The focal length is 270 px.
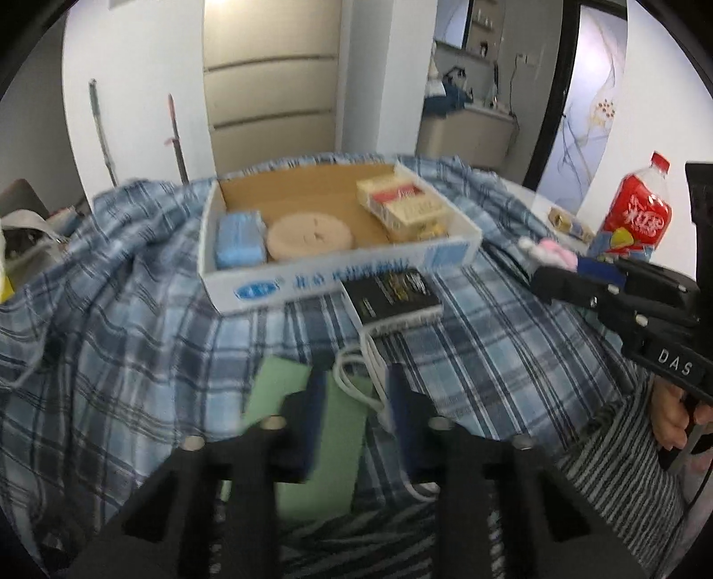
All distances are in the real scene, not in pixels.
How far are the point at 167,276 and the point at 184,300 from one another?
0.171 ft

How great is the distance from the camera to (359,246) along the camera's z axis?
0.855 ft

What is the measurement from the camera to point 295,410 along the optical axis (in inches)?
3.44

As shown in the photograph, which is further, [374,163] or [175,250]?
[374,163]

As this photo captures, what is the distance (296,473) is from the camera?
0.065 m

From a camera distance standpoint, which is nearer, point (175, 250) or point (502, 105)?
point (175, 250)

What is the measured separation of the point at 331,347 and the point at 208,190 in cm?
30.6

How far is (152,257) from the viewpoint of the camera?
226 millimetres

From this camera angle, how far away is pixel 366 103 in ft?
3.778

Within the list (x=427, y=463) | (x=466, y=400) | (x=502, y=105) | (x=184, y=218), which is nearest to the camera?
(x=427, y=463)

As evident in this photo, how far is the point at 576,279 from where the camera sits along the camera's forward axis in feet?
0.356

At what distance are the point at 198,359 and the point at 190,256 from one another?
0.122m

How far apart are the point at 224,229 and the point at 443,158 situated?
34.8 centimetres

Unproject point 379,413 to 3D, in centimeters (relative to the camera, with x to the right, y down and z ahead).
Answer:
(1.3, 6.5, 14.9)

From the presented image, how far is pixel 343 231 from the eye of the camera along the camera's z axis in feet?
0.828

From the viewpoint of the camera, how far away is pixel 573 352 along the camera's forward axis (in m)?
0.192

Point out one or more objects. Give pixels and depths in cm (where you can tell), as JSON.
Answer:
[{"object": "blue tissue pack", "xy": [239, 238], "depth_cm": 21.7}, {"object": "round beige disc", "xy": [310, 234], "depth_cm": 24.3}, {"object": "black booklet", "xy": [392, 296], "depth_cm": 19.2}, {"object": "red-labelled bottle", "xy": [637, 214]}, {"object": "striped cloth", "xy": [624, 468]}, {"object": "box", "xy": [335, 279], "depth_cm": 20.5}]

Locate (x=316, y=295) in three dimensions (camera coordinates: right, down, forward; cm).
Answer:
(-3.2, -0.4, 21.5)
